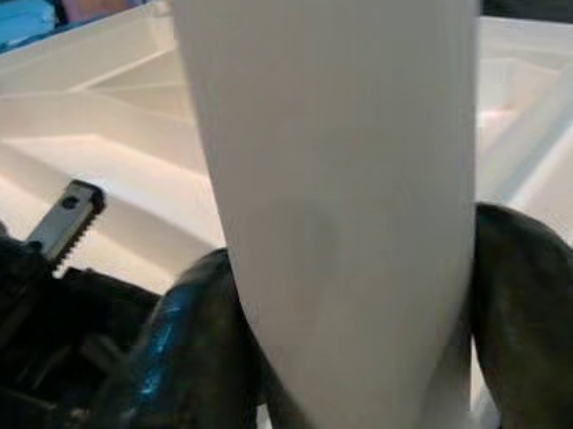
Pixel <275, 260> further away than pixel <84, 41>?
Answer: No.
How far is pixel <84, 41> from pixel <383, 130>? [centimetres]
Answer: 50.5
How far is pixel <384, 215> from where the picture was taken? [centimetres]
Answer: 6.3
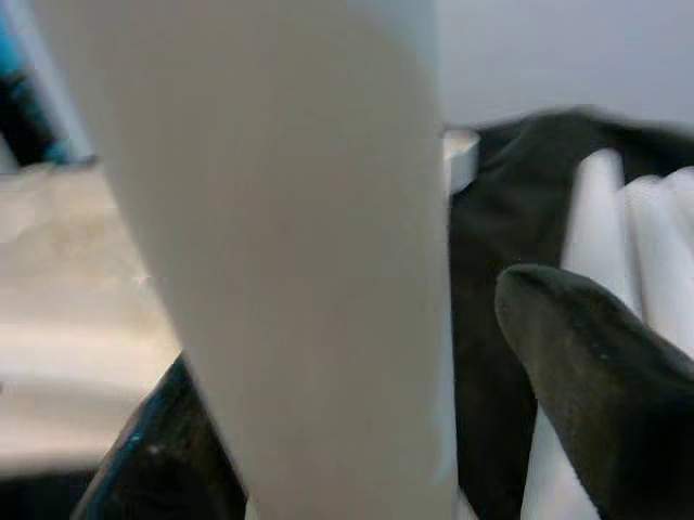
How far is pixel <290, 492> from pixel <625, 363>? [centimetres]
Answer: 5.2
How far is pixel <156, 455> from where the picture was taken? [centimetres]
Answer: 5.8
